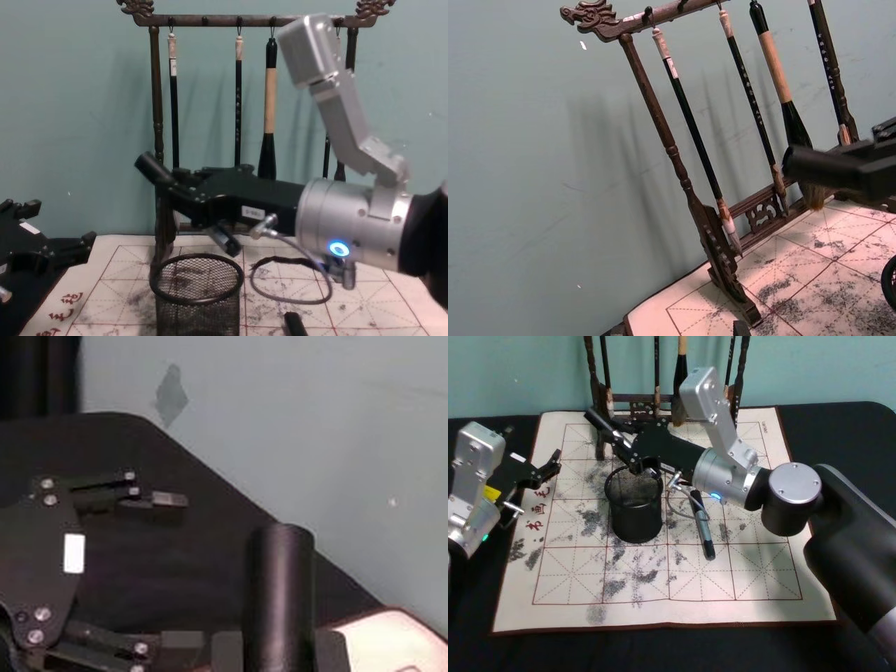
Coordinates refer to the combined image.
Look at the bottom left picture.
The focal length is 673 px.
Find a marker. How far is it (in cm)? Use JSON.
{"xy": [280, 617], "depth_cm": 16.4}
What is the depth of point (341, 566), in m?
0.57
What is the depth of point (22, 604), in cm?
27.4
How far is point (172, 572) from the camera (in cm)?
53.0
